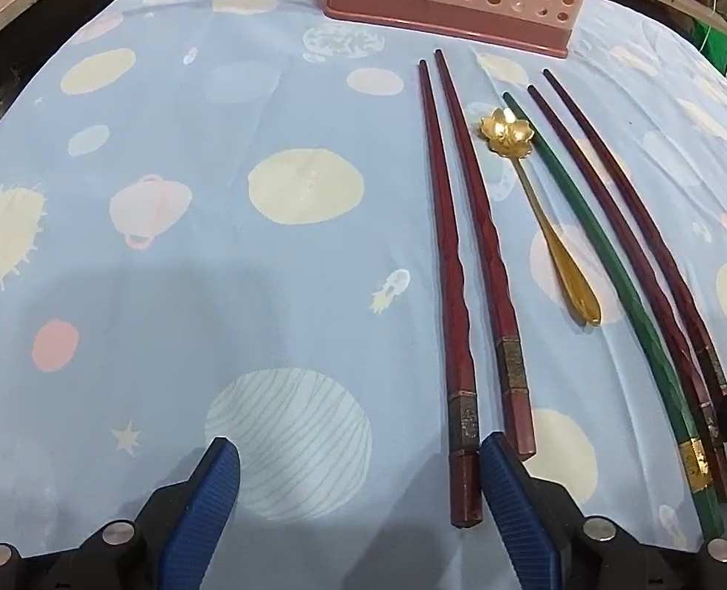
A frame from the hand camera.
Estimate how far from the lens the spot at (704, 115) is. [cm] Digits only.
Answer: 28.0
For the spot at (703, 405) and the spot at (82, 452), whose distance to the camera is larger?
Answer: spot at (703, 405)
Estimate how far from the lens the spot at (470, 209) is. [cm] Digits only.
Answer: 18.0
